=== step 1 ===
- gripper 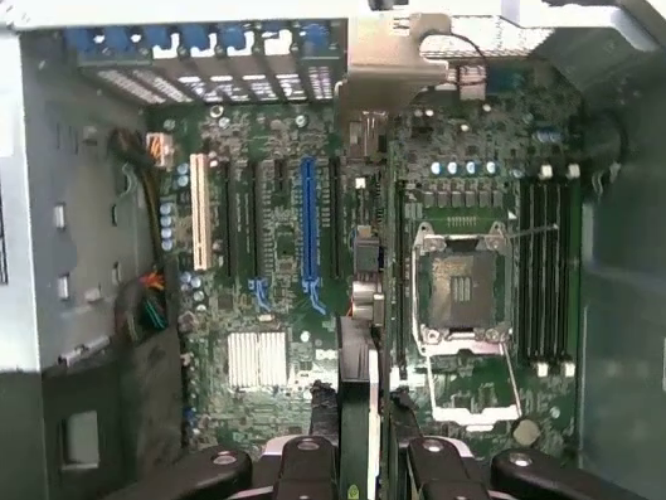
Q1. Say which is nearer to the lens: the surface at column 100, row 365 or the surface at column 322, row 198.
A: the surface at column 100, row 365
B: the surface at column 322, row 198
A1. A

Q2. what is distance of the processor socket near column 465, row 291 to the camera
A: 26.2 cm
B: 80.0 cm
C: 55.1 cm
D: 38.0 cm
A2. D

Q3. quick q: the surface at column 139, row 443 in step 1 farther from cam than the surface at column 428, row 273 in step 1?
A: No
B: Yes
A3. A

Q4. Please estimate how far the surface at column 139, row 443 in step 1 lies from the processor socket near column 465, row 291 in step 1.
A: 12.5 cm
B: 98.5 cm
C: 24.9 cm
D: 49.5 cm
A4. C

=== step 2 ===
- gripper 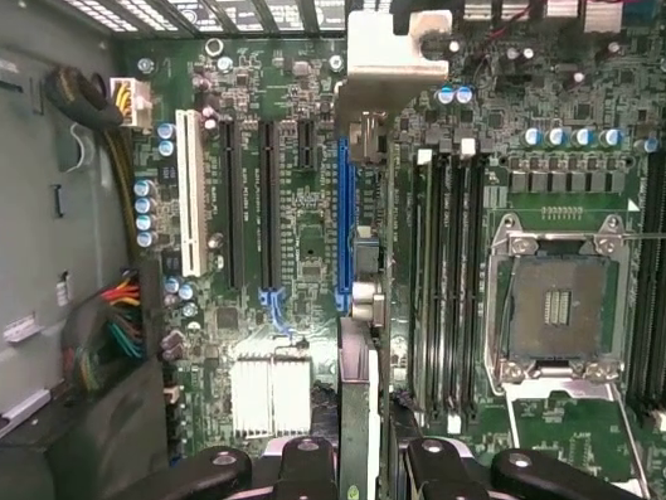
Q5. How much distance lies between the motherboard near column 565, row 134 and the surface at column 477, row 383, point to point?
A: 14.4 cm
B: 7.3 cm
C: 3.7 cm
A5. A

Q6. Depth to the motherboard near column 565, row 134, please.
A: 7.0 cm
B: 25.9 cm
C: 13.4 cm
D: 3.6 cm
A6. B

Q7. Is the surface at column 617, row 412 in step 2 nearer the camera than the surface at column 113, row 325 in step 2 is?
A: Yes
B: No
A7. B

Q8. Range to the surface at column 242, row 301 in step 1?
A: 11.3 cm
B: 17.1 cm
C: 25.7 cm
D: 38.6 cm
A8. D

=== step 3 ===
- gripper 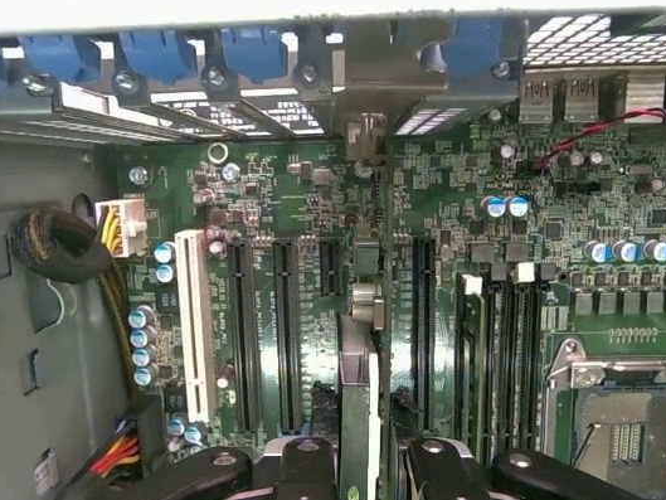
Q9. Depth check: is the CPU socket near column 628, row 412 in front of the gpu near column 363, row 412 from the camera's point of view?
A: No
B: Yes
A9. A

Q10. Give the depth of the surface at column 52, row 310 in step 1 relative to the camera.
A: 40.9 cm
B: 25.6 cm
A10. B

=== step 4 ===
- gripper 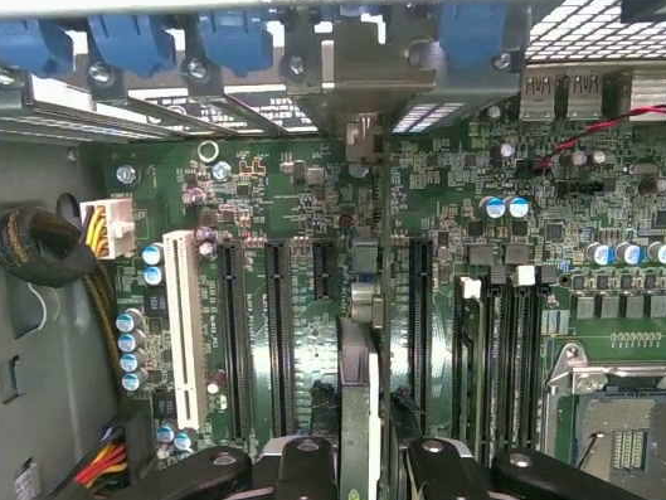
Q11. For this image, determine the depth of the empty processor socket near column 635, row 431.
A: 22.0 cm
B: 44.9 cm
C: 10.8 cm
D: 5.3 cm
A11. A

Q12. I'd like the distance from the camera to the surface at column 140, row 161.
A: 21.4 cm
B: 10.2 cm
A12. A

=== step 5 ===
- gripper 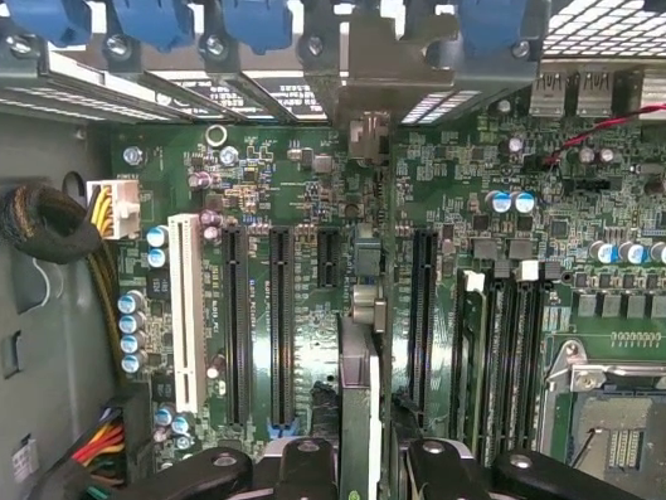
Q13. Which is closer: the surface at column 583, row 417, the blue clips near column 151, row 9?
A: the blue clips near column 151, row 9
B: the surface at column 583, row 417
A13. A

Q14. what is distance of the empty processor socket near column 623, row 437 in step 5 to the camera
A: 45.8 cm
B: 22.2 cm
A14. B

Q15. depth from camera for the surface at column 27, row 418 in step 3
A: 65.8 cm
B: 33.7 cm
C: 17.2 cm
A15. C

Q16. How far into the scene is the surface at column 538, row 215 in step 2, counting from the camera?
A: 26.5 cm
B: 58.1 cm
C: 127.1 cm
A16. A

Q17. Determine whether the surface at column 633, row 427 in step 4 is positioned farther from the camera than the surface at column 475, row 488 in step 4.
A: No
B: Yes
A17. B

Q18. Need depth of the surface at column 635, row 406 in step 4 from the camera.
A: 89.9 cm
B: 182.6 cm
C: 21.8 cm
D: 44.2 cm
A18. C

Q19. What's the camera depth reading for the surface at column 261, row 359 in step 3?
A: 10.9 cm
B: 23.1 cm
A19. B

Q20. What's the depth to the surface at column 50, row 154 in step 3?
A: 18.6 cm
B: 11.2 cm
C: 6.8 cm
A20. A

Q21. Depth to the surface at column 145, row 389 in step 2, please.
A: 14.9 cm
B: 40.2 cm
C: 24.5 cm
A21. C

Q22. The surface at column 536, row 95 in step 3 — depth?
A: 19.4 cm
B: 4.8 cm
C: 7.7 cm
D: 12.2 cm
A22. A

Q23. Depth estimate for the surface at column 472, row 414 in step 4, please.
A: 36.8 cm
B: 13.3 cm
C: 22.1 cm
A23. C

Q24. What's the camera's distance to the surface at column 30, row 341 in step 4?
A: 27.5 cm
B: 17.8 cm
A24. B

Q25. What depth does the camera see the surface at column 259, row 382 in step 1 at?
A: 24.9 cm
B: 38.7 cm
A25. B

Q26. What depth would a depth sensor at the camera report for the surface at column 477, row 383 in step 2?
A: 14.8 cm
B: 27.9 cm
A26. B

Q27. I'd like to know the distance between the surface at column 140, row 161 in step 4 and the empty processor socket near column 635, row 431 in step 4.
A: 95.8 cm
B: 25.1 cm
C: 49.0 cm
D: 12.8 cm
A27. B

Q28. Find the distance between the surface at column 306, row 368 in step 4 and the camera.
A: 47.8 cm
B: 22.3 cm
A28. B

